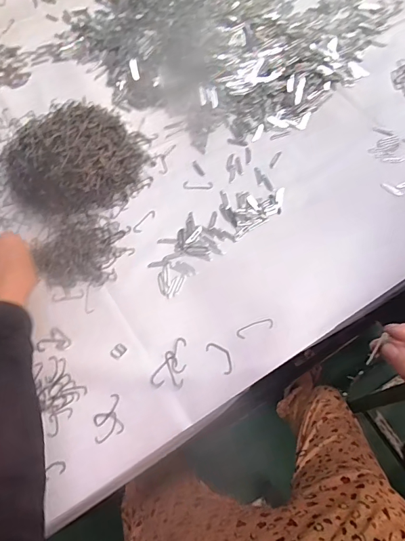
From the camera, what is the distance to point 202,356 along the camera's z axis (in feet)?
1.69

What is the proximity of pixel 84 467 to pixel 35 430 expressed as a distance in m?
0.14

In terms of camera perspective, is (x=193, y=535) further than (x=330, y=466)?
No

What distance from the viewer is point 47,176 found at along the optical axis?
1.812ft

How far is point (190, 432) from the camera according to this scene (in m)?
0.49

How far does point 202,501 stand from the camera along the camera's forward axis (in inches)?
22.67

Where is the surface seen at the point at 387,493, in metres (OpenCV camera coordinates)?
(0.233, 0.280, 0.513)

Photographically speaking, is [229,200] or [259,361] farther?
[229,200]

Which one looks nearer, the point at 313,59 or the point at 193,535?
the point at 193,535

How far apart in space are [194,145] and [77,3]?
1.510ft

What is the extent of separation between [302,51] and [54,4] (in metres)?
0.53

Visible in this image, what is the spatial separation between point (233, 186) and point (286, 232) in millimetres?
110

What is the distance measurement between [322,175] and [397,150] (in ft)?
0.43

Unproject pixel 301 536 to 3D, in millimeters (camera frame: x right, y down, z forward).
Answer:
(112, 299, 459)

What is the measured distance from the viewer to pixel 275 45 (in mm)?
742

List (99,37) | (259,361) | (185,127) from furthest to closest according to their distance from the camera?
(99,37)
(185,127)
(259,361)

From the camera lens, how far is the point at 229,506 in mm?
553

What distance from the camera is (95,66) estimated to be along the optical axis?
2.485ft

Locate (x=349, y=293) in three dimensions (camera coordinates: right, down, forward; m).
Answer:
(0.197, 0.030, 0.549)

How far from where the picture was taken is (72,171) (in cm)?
55.8

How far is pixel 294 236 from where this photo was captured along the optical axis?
0.59 meters

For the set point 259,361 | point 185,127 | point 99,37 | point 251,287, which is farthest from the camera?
point 99,37

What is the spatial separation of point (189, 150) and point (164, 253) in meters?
0.19
